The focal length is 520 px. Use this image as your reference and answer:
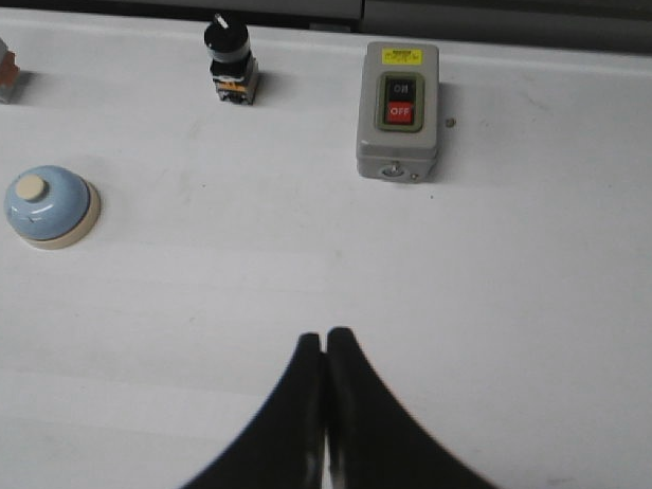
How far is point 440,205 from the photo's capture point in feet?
1.340

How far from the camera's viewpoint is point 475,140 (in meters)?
0.431

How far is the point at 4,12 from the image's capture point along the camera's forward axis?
1.610ft

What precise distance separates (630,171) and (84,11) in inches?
20.01

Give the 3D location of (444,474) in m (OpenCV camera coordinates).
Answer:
(0.014, 0.028, 0.064)

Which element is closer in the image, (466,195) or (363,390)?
(363,390)

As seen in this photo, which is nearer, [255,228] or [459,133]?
[255,228]

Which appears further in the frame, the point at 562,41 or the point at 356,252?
the point at 562,41

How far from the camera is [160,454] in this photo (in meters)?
0.342

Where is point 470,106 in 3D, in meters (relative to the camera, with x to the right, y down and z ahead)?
(0.123, -0.118, 0.445)

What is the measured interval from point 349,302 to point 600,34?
1.062 feet

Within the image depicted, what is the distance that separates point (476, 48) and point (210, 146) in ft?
0.833

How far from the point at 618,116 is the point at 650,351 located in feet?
0.644

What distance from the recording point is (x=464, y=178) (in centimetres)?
41.7

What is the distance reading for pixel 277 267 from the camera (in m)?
0.392

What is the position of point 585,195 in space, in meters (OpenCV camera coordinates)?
(0.202, -0.038, 0.410)

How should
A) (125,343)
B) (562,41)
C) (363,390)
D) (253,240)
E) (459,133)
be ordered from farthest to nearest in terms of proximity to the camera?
(562,41) > (459,133) > (253,240) > (125,343) > (363,390)

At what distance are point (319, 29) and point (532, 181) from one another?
237 millimetres

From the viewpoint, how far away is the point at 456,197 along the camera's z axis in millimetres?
411

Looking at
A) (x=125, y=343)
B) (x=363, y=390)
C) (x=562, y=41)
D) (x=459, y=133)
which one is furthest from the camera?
(x=562, y=41)

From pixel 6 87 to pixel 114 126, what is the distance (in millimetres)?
97

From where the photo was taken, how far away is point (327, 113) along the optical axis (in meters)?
0.445

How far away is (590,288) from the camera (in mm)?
381
